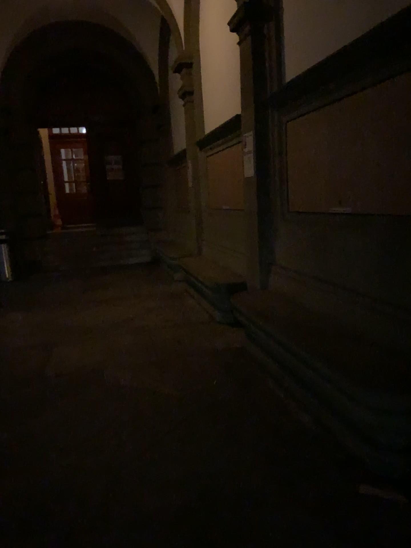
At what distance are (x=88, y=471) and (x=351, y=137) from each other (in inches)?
101

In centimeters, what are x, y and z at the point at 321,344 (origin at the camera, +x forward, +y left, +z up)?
(277, -71, -46)

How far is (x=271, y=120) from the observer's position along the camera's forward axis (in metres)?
4.15

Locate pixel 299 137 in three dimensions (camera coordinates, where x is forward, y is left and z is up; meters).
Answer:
(3.71, -0.77, 1.06)

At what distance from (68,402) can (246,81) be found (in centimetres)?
327

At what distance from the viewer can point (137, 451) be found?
8.57 feet

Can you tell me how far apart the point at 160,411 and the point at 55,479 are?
0.86m

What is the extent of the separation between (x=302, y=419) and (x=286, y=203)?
77.7 inches

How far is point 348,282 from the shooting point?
10.2 feet

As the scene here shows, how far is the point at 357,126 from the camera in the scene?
2.89 metres

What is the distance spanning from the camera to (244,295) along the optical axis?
423 centimetres

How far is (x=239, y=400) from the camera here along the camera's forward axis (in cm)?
317

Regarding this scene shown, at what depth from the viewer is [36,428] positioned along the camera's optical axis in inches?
117

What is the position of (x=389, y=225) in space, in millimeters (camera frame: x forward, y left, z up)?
(2658, -1075, 251)

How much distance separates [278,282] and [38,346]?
249 cm

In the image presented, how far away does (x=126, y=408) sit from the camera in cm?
315

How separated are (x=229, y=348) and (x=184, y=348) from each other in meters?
0.42

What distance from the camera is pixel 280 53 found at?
406 cm
